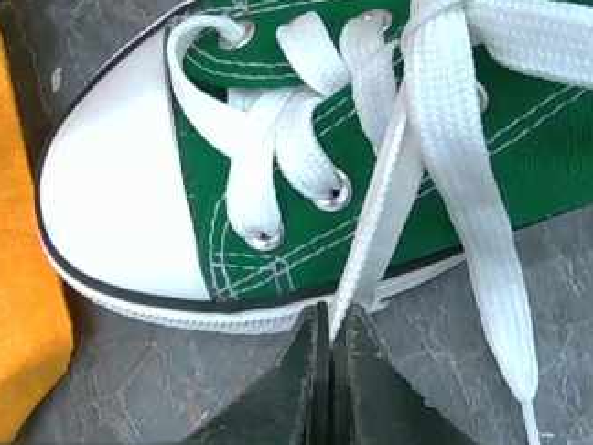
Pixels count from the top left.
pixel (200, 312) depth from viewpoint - 17.8 cm.
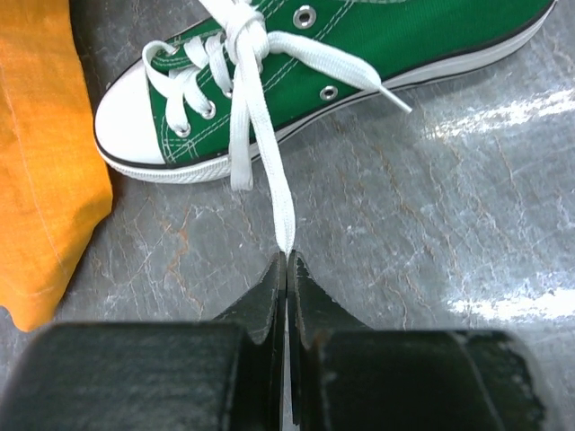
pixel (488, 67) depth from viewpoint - 17.6 cm.
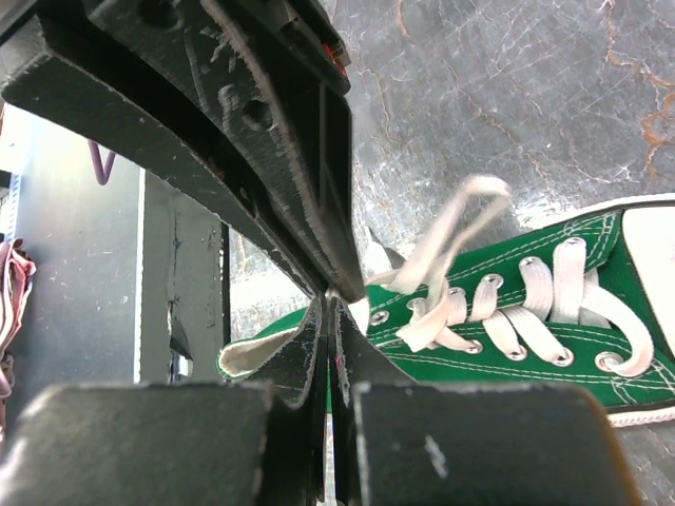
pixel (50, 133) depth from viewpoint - 61.7 cm.
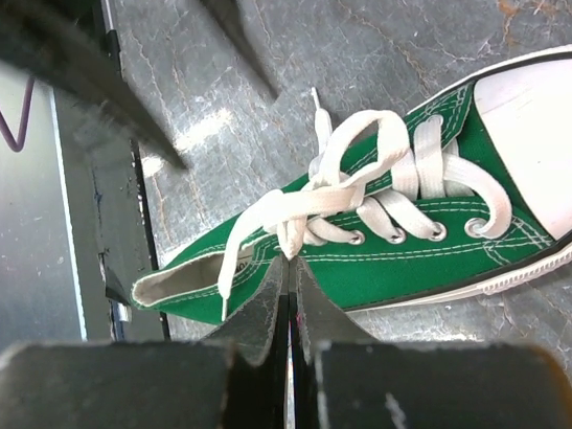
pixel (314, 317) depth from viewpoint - 9.1 cm.
